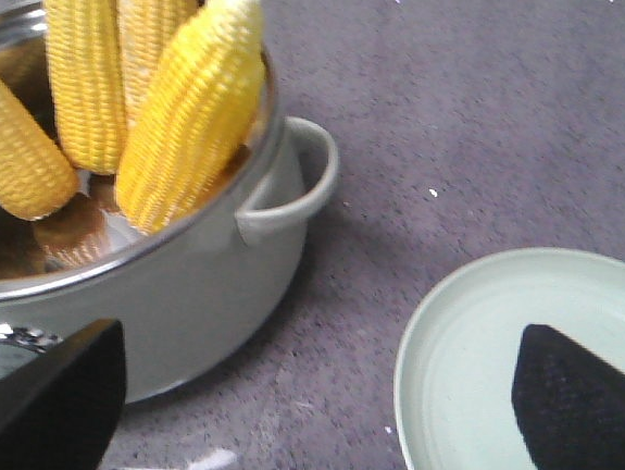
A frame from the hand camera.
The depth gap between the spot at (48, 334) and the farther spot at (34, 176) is 0.08 m.
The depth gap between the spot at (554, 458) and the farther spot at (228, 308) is 0.18 m.
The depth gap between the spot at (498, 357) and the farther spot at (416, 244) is 0.06 m.
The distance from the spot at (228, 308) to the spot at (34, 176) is 0.14 m.
